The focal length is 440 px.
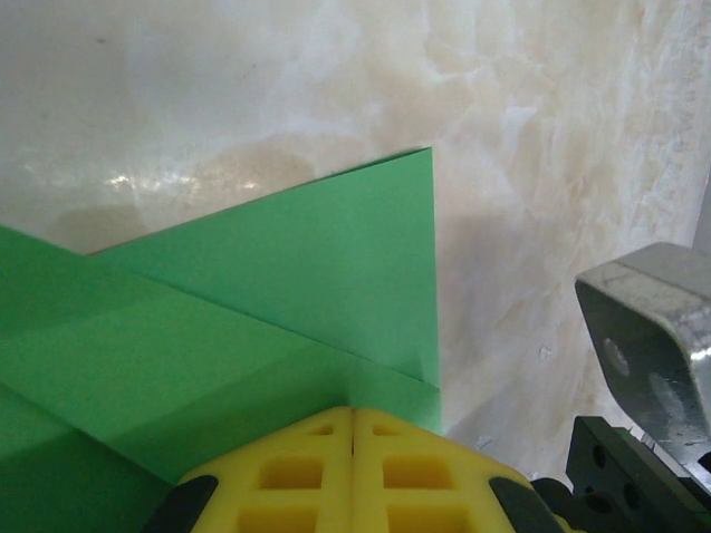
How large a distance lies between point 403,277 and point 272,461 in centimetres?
4.8

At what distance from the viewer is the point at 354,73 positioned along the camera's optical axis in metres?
0.079

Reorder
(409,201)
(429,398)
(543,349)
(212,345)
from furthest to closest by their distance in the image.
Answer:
(543,349), (429,398), (409,201), (212,345)

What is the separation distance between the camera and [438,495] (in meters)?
0.060

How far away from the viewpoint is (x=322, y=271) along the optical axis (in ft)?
0.269

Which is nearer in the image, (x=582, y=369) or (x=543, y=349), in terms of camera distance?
(x=543, y=349)

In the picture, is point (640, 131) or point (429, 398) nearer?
point (429, 398)

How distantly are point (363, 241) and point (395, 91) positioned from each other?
30 millimetres

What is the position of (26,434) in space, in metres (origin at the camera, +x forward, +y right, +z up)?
(0.052, -0.040, -0.020)

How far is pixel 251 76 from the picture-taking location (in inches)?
2.53

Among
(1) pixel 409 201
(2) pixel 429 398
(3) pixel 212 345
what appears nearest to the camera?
(3) pixel 212 345

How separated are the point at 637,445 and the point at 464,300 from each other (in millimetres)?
69

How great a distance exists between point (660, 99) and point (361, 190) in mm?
251

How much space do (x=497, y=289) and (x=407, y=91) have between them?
2.92 inches

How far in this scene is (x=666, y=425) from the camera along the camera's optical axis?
3.89 inches

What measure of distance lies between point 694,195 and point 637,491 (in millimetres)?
430

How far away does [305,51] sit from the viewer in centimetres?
7.0

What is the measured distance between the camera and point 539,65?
132 millimetres

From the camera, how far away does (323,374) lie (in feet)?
0.286

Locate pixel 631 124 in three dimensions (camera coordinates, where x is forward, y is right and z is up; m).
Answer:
(0.217, 0.136, 0.070)

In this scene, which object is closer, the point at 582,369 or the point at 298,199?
the point at 298,199

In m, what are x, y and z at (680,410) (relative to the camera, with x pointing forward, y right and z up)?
(0.090, 0.067, -0.030)

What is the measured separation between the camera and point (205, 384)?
0.224 ft
